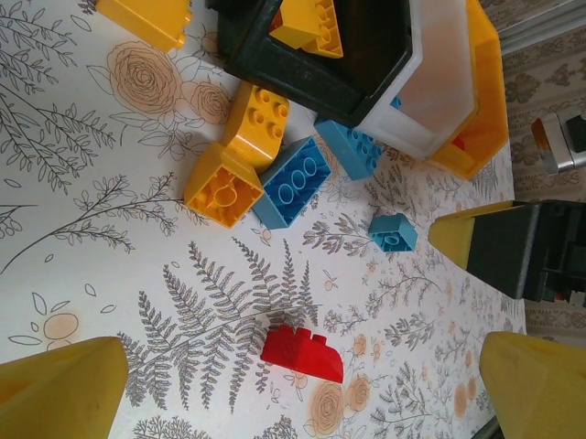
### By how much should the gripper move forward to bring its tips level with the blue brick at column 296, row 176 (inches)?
6.3 in

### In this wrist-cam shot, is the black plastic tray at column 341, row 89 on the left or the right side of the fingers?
Right

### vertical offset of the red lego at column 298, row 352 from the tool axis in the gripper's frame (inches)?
Down: 3.6 in

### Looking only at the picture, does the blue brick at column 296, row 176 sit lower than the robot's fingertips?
No

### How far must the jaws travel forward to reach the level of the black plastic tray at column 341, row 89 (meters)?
0.196 m

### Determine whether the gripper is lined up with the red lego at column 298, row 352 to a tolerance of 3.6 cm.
No

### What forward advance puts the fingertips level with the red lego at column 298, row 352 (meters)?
0.086 m

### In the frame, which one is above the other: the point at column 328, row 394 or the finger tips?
The finger tips

